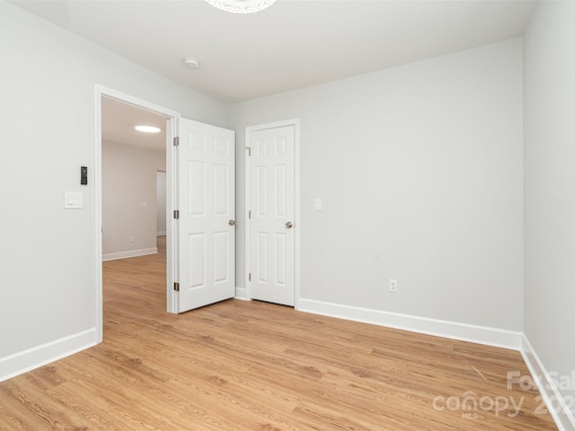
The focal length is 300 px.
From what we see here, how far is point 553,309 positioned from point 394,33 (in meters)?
2.20

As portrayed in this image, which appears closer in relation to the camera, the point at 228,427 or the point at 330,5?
the point at 228,427

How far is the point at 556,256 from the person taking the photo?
1668 millimetres

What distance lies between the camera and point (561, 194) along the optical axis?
1593mm

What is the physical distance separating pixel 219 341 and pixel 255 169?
6.75 ft

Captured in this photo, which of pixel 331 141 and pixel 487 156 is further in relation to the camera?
pixel 331 141

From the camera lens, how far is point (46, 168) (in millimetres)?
2205

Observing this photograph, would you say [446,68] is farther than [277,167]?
No

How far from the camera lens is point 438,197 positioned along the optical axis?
2691 mm

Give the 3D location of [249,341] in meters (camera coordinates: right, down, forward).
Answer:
(-0.33, 1.10, 2.58)

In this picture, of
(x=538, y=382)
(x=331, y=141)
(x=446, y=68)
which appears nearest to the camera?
(x=538, y=382)

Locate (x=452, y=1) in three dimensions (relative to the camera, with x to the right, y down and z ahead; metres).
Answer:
(1.11, -1.44, 1.98)

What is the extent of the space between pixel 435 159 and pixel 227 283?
2757 mm

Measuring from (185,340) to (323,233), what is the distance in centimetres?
173

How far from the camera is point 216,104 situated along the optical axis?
151 inches

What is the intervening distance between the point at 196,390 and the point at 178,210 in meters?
1.88

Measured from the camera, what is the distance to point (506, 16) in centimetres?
211

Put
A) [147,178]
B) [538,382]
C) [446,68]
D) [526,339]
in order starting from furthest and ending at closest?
[147,178], [446,68], [526,339], [538,382]

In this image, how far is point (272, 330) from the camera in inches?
112

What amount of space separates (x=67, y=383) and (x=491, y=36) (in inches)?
158

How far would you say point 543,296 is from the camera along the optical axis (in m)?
1.89

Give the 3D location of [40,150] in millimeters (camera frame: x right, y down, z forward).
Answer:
(-1819, -483, 2178)

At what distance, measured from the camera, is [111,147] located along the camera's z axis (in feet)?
21.8
